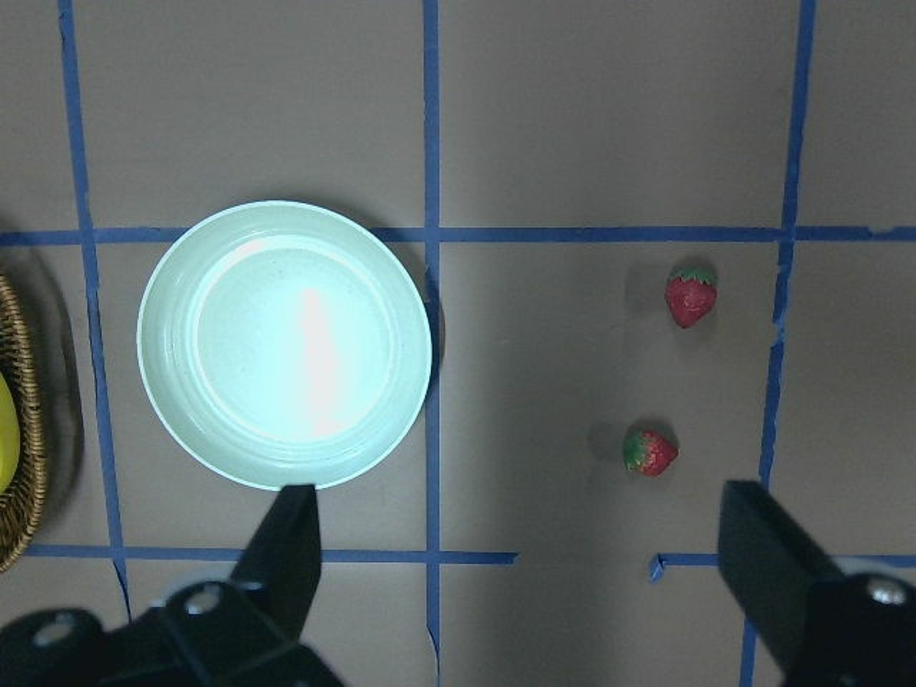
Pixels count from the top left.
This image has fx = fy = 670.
Work out how far the gripper fingertips are from the plate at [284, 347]. Answer: 13.3 in
